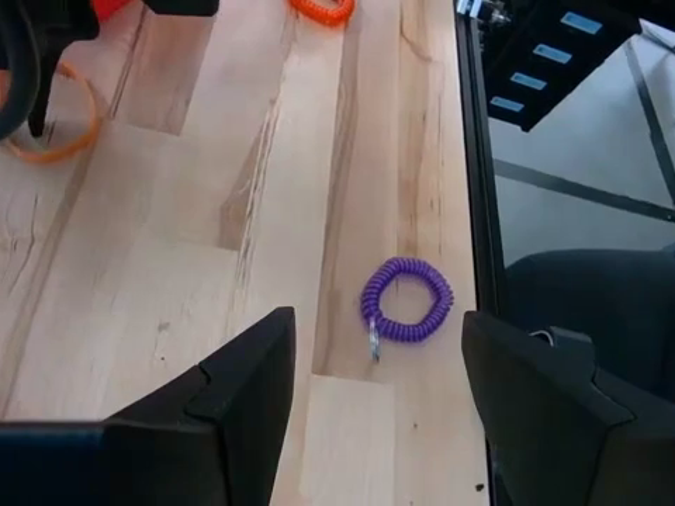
Is point column 574, row 295 further back in the scene than point column 362, row 238? (Y/N)
Y
Less than 27 centimetres between the lens and point column 643, row 295? (Y/N)
N
For this photo, is point column 589, row 485 or point column 72, row 160 closer to the camera? Answer in a sentence.
Of the two, point column 589, row 485 and point column 72, row 160, the one nearest the camera is point column 589, row 485.
what is distance of point column 277, row 366 to the camera
Answer in a sentence.
The z-distance from the camera to point column 277, row 366 is 8.6 centimetres.
Depth estimate for point column 509, row 447, please. Tell me briefly.
The scene depth at point column 509, row 447 is 8.4 centimetres.
